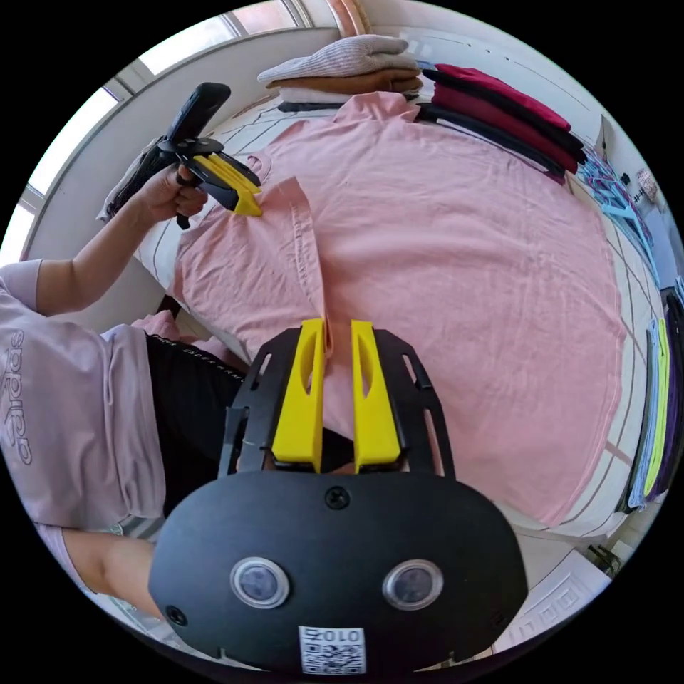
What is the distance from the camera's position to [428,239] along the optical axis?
186 mm

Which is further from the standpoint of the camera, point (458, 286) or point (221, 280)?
point (221, 280)

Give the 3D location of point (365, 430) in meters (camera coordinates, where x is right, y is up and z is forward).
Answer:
(0.009, -0.029, 0.068)

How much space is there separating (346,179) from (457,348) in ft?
0.86

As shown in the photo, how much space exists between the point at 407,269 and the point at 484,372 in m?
0.13

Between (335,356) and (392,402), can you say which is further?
(335,356)

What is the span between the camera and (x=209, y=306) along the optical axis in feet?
0.77

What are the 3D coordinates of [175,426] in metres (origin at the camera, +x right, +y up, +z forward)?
(-0.274, -0.127, 0.247)

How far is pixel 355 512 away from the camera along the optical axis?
0.136ft

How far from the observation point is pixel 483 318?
0.549 ft

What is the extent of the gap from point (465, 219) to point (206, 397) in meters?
0.44

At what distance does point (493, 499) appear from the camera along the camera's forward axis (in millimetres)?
154

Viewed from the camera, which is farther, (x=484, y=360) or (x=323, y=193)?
(x=323, y=193)

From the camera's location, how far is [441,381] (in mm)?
171

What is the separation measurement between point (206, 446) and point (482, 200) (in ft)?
1.75

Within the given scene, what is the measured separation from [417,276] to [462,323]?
0.211 ft

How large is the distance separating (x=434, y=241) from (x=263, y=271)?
19.7 cm

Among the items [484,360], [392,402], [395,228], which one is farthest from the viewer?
[395,228]

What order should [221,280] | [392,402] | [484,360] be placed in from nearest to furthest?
1. [392,402]
2. [484,360]
3. [221,280]

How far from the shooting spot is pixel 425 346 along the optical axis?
0.577ft

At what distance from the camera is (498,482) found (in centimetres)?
14.9

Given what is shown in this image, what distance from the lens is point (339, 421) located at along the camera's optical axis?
193 mm

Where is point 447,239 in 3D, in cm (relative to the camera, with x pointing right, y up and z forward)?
(11.6, 12.0, 18.3)
